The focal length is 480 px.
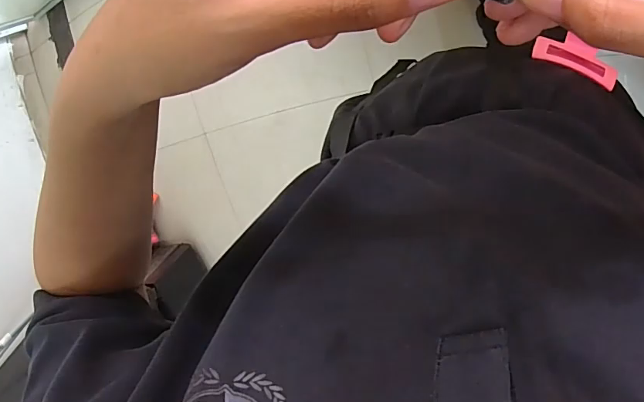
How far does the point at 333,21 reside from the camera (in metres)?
0.109

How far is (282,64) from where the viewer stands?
1.359m

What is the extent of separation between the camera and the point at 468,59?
0.345m

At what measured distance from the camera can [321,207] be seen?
23.3cm

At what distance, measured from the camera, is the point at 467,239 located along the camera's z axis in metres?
0.190

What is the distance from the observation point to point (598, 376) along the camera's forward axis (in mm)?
134

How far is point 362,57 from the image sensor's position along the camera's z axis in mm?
1300

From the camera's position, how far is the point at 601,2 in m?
0.094
